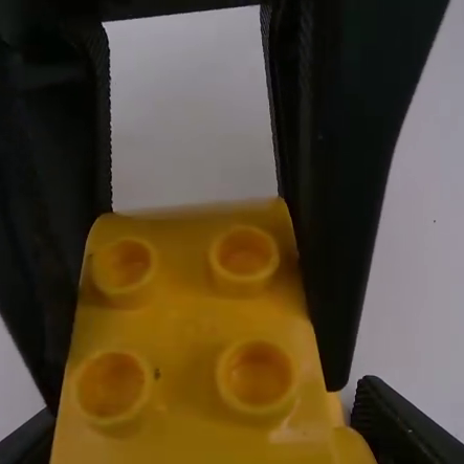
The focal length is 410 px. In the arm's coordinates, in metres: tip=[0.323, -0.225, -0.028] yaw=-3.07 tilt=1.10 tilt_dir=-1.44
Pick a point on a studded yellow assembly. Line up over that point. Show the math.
Studded yellow assembly: pixel (196, 325)
Spot straight below the gripper: (226, 402)
Error right in the picture ≈ 0.002 m
Error up in the picture ≈ -0.005 m, after correcting for the viewing angle (in raw pixels, the point is above the landing spot)
Picture right, in the arm's axes = (cos(yaw), sin(yaw)) = (cos(-3.07), sin(-3.07)) = (-0.997, -0.072)
Picture up, in the arm's axes = (-sin(yaw), cos(yaw)) = (0.072, -0.997)
Move = error right × picture right + error up × picture up = 0.002 × (-0.997, -0.072) + (-0.005) × (0.072, -0.997) = (-0.002, 0.005) m
Target = tip + move = (0.323, -0.225) + (-0.002, 0.005) = (0.321, -0.220) m
Length of the move = √((-0.002)² + 0.005²) = 0.005 m
Lined up already (within 0.02 m)? 0.005 < 0.02, so yes
